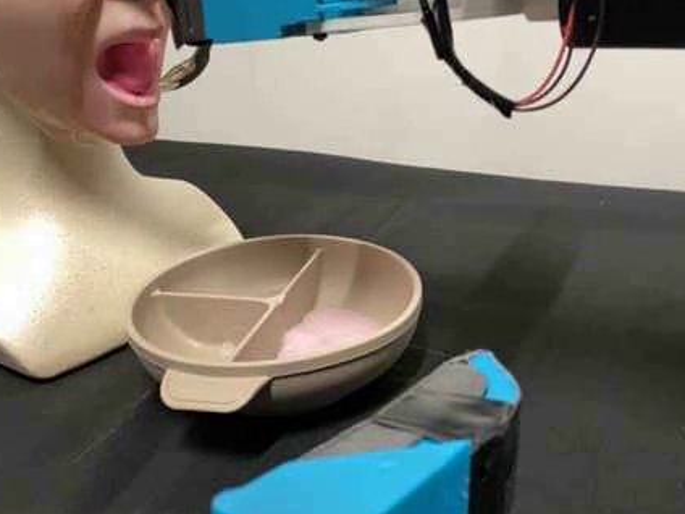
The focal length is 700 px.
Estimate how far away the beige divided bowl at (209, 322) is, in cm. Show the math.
Actual span ≈ 16.0 cm
Opposite edges: (130, 324), (416, 324)
Span in the image = 416 - 130 = 286 px
Depth = focal length × actual span / span in the image = 700 × 16.0 / 286 = 39.2 cm
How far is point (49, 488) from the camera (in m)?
0.341
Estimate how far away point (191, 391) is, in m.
0.332
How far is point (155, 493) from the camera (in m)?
0.334
